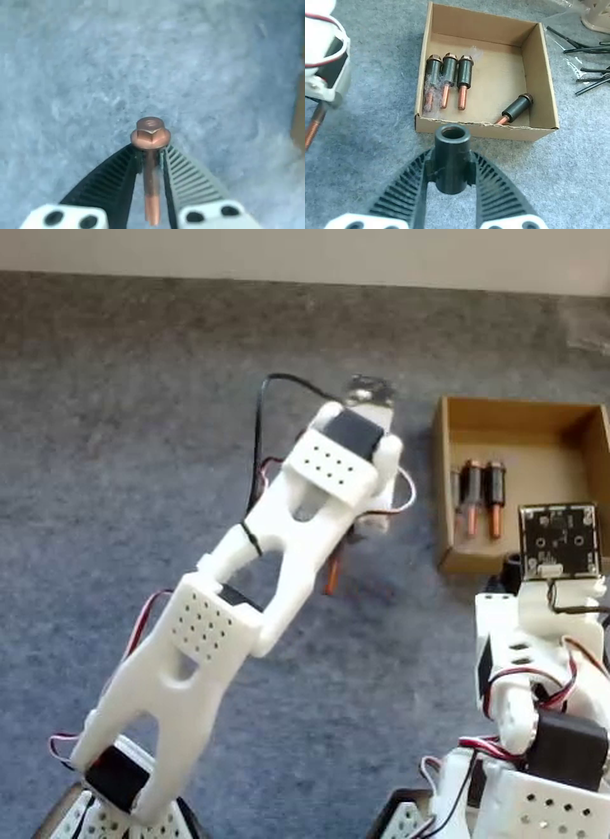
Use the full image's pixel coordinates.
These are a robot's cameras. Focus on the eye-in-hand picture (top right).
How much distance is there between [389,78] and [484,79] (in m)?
0.123

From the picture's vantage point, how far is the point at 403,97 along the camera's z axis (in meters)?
0.260

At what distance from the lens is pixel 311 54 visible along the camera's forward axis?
0.125 meters

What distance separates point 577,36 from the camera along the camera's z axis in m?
0.374

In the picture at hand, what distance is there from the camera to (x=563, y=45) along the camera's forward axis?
0.357 metres

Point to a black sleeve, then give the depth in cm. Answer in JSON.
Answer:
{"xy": [453, 143], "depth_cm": 10.4}

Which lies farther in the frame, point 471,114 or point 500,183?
point 471,114

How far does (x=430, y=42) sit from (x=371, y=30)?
7.9 cm

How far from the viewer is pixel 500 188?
0.304ft

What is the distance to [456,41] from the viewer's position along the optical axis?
1.020 ft

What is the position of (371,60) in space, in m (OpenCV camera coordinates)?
(-0.116, -0.069, 0.272)

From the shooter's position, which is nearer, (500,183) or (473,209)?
(500,183)

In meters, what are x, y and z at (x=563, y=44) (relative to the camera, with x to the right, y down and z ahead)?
(0.167, -0.116, 0.358)

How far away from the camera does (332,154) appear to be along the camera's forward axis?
0.219m

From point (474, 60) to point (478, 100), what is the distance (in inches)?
2.53

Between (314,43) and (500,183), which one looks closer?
(500,183)

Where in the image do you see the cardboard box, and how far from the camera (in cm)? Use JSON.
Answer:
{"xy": [486, 130], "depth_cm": 23.1}

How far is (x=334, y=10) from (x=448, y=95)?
0.196 metres

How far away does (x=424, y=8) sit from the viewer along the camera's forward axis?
32.5 centimetres
